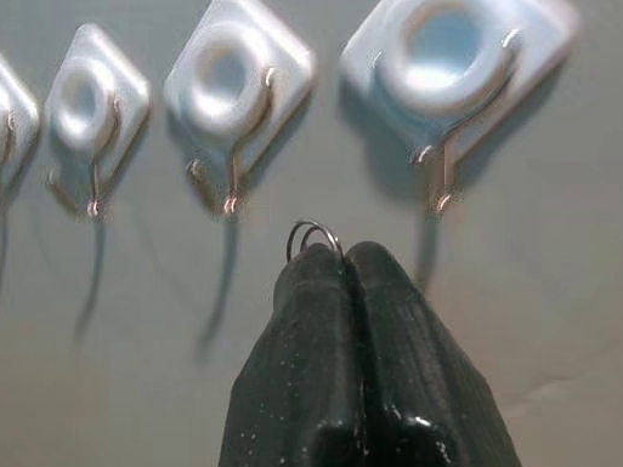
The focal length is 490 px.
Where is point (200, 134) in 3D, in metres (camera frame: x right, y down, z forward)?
(-0.033, -0.030, 0.148)

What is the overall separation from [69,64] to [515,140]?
0.480ft

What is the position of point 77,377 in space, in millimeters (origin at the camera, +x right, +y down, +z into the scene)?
(-98, 61, 203)

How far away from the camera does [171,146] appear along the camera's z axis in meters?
0.161

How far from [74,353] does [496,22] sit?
194mm

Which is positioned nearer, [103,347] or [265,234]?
[265,234]

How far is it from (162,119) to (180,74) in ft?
0.068

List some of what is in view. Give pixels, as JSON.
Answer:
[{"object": "key ring", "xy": [310, 229]}]

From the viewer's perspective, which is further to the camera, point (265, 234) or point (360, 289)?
point (265, 234)

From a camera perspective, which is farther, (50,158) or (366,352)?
(50,158)

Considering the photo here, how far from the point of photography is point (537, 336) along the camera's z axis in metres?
0.113

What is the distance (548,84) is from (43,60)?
0.177 m

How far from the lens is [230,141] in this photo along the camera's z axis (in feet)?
0.467

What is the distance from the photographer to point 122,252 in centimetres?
18.1

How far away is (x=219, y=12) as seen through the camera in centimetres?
14.1

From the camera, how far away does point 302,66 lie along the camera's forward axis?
13.2cm

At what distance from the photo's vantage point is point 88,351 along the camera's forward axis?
7.78 inches

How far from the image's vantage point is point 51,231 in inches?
7.83
